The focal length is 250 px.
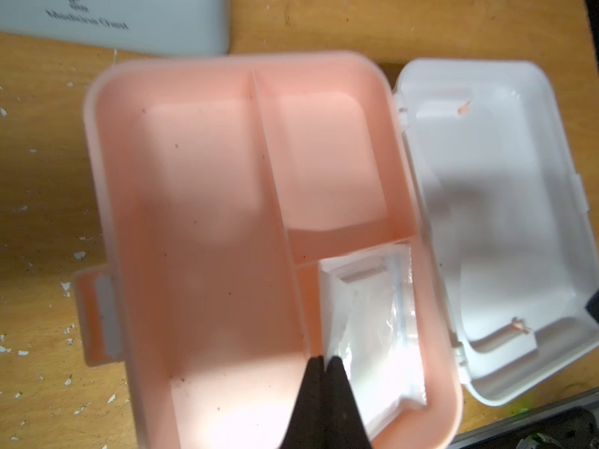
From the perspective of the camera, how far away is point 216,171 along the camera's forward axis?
141 mm

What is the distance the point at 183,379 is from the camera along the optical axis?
0.14 metres

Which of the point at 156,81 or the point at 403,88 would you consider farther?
the point at 403,88

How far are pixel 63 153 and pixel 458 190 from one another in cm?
32.3

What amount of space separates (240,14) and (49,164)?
22.2 centimetres

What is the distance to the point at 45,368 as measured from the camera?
0.712 ft

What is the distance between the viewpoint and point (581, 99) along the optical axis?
1.141ft

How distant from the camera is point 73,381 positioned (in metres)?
0.22

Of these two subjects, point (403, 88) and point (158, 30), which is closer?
point (403, 88)

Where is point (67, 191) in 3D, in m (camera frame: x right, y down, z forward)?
(-0.196, -0.027, 0.232)

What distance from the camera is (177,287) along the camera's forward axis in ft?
0.45

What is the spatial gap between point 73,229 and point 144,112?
15.6cm

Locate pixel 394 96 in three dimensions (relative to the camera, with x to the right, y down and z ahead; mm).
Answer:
(54, -67, 139)

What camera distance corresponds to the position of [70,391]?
0.22 metres

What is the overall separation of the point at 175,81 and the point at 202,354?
13.0 centimetres

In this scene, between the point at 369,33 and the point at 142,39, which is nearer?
the point at 142,39

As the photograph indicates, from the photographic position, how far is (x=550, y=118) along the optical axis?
18.8 centimetres
